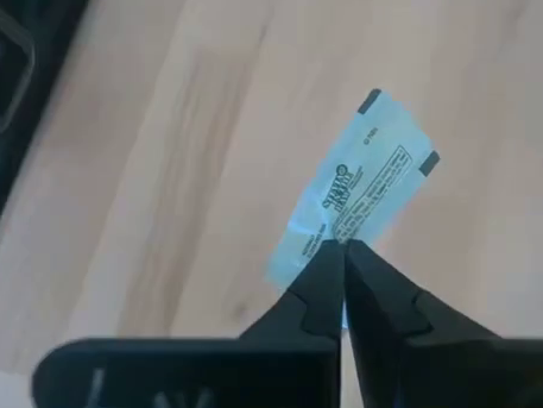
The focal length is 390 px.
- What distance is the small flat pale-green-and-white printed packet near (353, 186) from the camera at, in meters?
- 0.118m
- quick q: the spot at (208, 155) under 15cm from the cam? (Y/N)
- N
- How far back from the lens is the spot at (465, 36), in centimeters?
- 21.6cm
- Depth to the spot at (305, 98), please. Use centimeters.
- 20.9cm
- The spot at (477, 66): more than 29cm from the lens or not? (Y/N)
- N
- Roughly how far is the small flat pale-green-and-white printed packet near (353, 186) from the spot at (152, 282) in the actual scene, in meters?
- 0.118m
